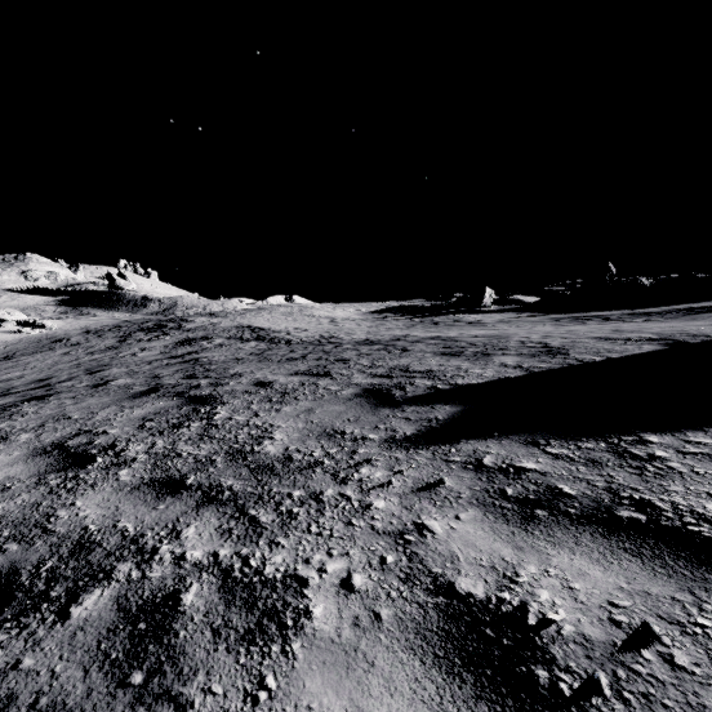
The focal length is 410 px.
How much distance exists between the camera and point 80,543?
7.04ft

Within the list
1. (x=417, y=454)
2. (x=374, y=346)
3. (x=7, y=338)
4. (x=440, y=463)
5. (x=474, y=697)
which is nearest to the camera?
(x=474, y=697)

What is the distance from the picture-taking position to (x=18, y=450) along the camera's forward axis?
157 inches

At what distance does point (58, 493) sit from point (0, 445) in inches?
81.3

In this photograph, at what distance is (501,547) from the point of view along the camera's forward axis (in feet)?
5.93

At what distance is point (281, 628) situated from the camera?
1439 millimetres

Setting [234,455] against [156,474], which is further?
[234,455]

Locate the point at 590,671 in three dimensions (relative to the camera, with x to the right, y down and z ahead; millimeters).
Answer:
(686, 925, 1170)

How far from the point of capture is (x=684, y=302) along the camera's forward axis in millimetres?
31187

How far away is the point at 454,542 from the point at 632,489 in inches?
44.2

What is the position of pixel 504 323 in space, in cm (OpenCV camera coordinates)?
(926, -199, 2550)

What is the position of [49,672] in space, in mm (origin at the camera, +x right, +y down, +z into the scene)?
(-995, 1032, 1334)

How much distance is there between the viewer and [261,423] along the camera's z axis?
426 centimetres

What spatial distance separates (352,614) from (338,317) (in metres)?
37.0

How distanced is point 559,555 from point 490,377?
13.7 ft

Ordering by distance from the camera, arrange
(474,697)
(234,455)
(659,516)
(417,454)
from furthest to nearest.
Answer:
(234,455) > (417,454) > (659,516) > (474,697)

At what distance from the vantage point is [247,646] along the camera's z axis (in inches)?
54.0

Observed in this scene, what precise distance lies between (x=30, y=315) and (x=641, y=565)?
61.2m

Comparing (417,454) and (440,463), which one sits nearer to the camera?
(440,463)

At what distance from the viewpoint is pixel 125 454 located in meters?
3.59

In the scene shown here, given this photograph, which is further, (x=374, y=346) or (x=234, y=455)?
(x=374, y=346)

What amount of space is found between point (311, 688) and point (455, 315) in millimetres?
37848

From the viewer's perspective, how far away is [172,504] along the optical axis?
2518 millimetres
